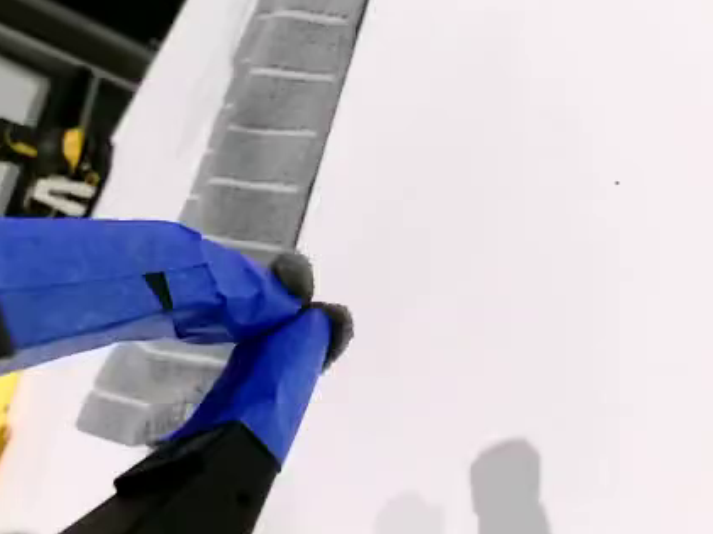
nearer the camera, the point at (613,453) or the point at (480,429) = point at (613,453)
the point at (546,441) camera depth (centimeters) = 16
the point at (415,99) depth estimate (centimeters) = 26
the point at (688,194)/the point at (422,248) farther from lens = point at (422,248)
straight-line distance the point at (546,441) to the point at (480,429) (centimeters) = 2
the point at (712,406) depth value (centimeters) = 13
